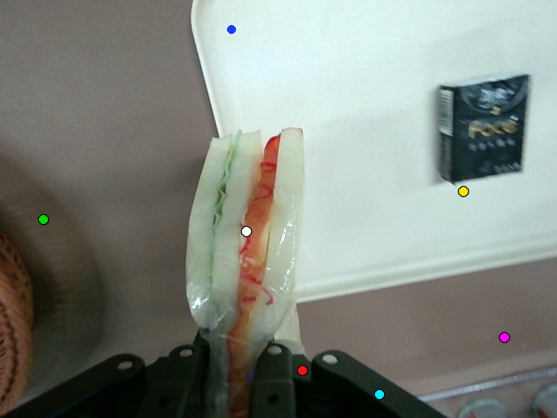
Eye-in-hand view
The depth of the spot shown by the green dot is 29.0 centimetres.
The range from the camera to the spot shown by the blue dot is 24.0 centimetres.
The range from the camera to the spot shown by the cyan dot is 9.2 centimetres.
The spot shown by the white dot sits 14.6 centimetres from the camera.
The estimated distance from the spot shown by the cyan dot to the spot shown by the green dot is 30.8 centimetres.
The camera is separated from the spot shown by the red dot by 11.2 centimetres.
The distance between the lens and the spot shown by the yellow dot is 29.0 centimetres.
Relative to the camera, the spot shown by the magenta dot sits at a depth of 35.0 centimetres.
